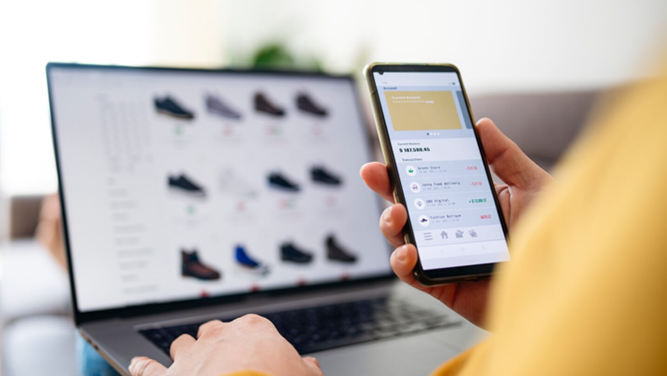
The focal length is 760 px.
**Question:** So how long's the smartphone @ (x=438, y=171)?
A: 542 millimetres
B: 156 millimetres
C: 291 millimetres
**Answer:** B

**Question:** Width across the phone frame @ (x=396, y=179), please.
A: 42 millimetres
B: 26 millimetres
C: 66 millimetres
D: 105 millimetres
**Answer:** C

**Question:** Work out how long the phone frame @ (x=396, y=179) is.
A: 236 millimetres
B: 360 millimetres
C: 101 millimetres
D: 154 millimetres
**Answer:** D

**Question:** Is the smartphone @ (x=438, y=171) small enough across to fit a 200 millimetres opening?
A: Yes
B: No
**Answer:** A

